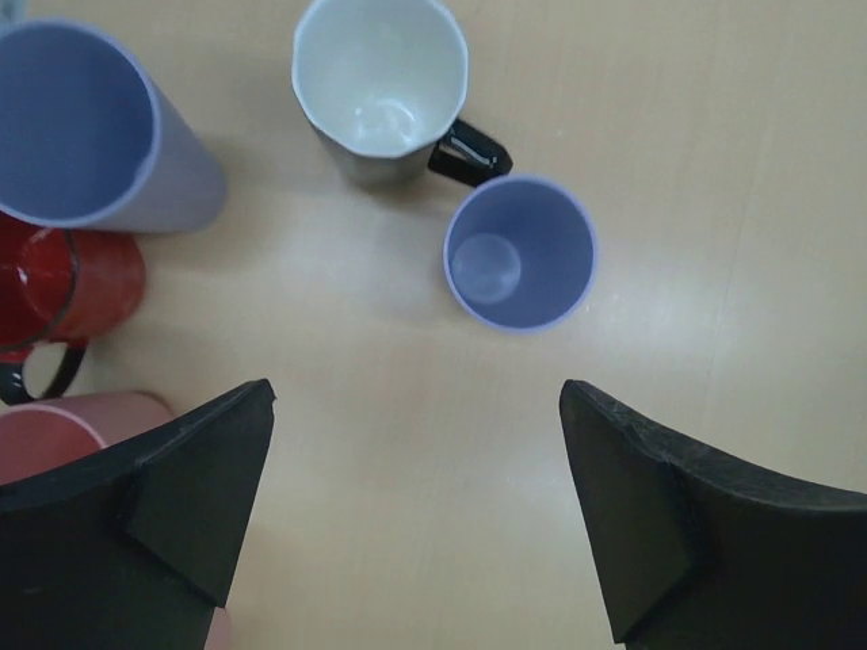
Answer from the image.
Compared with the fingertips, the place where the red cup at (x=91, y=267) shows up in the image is higher.
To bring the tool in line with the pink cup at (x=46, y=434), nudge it left.
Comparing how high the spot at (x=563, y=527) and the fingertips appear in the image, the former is lower.
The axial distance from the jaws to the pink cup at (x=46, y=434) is 5.6 cm.
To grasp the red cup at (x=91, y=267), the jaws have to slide left.
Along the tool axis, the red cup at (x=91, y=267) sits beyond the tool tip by 11.9 cm.
